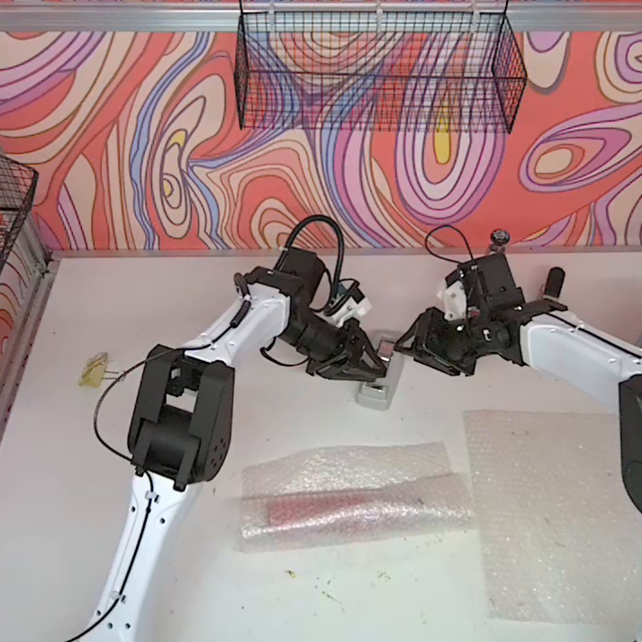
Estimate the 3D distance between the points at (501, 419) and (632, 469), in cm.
42.3
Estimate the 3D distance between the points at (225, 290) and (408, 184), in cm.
47.1
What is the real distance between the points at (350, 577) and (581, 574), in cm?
30.0
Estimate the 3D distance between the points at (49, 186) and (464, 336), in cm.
76.0
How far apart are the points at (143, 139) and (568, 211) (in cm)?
76.1
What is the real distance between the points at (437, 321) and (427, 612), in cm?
37.6
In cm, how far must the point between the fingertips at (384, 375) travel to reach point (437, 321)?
13.6
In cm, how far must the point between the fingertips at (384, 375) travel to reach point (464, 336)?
16.9
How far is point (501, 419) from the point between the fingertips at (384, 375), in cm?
19.2
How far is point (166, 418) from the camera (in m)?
0.68
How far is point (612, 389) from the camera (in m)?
0.60
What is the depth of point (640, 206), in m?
1.20
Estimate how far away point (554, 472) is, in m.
0.95
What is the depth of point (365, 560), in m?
0.87
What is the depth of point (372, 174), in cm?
114.5
